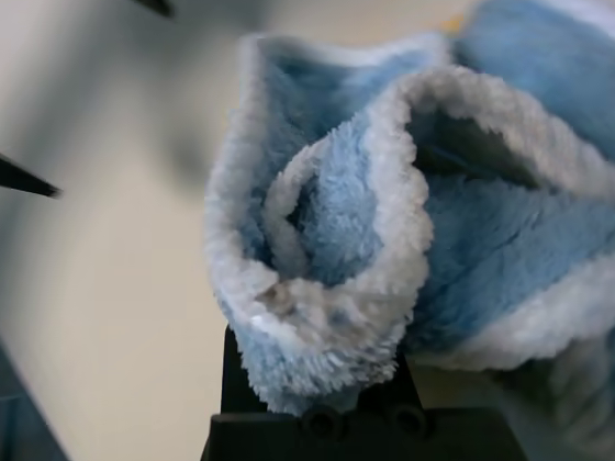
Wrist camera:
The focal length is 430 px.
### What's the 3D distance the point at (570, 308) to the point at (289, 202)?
My estimate is 6.1 centimetres.

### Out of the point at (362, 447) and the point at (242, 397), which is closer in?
The point at (362, 447).

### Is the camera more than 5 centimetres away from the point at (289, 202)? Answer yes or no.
yes

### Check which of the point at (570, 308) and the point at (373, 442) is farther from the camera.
It's the point at (570, 308).

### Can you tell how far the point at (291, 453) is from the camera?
I'd say 6.2 centimetres.

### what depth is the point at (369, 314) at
7.3 centimetres or so.

